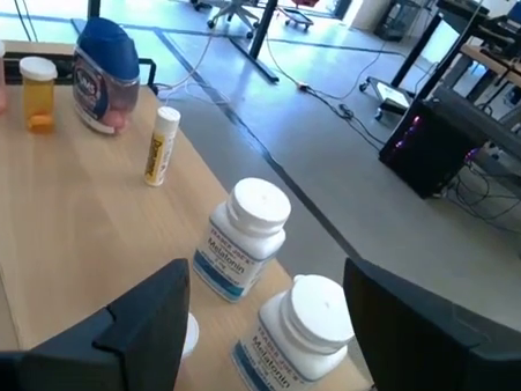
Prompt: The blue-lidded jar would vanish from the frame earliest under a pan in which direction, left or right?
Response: right

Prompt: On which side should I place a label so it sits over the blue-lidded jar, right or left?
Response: left

